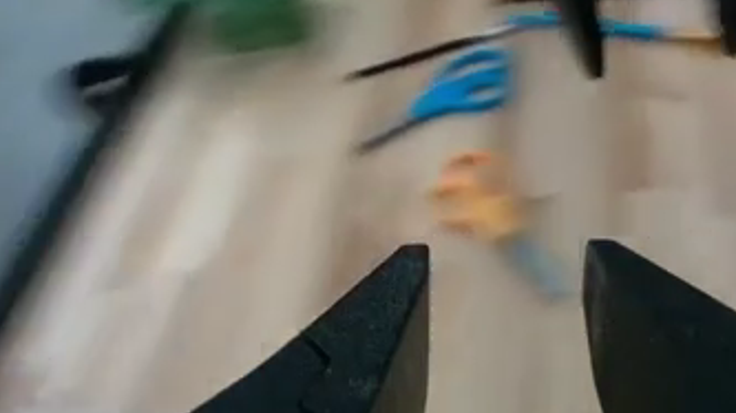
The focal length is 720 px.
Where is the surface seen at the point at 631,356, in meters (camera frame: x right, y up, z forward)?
(0.032, -0.018, 0.085)

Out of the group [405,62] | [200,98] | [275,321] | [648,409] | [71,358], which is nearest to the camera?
[648,409]

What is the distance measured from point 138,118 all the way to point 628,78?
398mm

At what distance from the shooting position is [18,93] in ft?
8.483

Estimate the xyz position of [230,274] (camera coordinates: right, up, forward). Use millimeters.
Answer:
(-86, -43, 473)

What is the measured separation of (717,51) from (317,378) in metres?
0.453

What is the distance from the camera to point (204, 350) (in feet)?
1.459

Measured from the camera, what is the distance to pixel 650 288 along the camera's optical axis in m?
0.084

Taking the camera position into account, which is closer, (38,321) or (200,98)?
(38,321)

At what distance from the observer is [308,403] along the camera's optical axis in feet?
0.206

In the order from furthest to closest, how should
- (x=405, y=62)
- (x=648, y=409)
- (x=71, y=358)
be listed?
(x=405, y=62) → (x=71, y=358) → (x=648, y=409)

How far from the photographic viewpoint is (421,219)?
1.459 ft

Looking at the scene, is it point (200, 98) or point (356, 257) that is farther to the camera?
point (200, 98)

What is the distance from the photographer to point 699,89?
427mm

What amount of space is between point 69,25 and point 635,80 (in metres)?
2.733

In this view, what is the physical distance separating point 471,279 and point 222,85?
0.304 m

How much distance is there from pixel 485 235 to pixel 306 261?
0.115m

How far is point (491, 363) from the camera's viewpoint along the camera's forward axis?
372mm

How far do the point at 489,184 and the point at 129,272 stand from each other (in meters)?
0.252

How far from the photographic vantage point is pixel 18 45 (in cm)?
281.2

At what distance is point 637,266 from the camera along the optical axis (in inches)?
3.65

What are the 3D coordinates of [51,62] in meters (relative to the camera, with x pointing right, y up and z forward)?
(-1.119, 0.518, 2.640)

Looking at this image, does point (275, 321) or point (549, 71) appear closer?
point (275, 321)
